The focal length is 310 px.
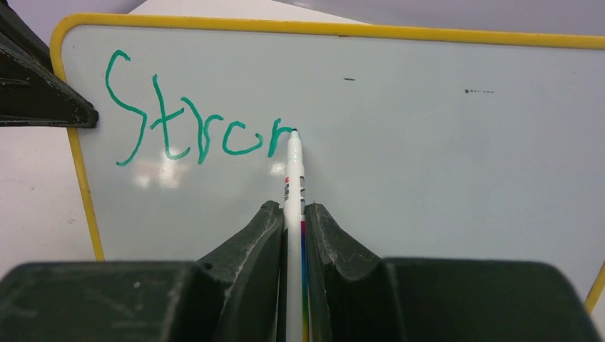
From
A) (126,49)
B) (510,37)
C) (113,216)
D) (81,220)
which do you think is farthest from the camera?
(81,220)

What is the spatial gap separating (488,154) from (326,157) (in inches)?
3.67

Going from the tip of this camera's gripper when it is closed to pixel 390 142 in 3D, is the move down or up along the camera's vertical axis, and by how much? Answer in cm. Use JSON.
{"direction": "up", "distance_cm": 3.5}

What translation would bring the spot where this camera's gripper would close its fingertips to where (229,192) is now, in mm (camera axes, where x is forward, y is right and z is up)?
(52, -43, 4)

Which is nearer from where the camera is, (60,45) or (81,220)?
(60,45)

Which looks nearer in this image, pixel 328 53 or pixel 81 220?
pixel 328 53

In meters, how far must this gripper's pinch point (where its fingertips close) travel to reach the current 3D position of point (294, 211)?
0.02

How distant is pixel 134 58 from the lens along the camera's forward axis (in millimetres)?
176

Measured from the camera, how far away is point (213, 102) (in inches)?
7.16

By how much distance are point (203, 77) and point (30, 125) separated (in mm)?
105

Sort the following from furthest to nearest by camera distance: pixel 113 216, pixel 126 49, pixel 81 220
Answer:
1. pixel 81 220
2. pixel 113 216
3. pixel 126 49

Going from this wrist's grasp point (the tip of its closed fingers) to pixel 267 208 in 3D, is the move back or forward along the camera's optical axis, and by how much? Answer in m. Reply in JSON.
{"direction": "back", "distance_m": 0.021}

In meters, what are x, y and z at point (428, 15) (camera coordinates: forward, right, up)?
(0.573, 0.240, 0.290)

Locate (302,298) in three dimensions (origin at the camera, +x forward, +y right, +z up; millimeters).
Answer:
(110, 1, -45)

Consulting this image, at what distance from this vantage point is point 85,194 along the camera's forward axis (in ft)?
0.69

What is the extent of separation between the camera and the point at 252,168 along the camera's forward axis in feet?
0.64

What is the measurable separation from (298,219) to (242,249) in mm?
43

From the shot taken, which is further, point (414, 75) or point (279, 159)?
point (279, 159)

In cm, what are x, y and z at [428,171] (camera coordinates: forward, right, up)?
(18.4, 7.6, -0.1)

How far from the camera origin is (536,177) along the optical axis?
0.586 feet

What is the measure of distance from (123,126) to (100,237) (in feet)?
0.29

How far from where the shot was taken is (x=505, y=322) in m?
0.03

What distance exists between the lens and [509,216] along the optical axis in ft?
0.62

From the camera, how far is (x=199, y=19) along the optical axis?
0.544 ft

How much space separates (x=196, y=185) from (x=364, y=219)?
0.364 feet

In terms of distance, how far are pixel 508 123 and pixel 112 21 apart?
0.747 feet

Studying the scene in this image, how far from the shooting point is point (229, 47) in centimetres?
17.0
